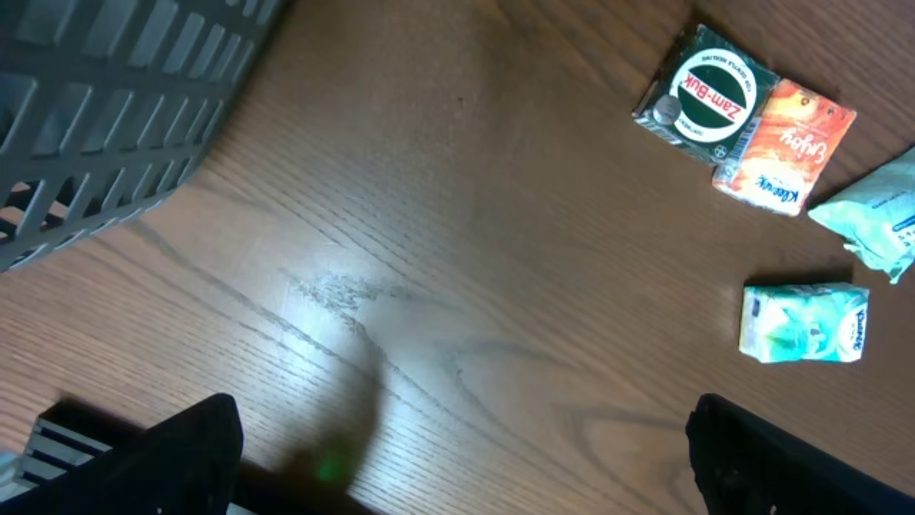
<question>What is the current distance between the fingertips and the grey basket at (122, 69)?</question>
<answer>About 171 mm straight-line.</answer>
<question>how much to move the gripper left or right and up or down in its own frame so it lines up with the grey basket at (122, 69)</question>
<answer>Shift 120 mm left and 61 mm up.</answer>
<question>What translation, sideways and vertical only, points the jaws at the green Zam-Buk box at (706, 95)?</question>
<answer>It needs 154 mm right and 37 mm up.</answer>
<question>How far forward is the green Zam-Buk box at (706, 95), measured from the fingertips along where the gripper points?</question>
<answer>Estimated 233 mm.</answer>
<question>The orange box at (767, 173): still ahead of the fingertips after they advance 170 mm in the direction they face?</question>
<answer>yes</answer>
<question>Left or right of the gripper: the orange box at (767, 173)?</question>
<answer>Right for the orange box at (767, 173).</answer>
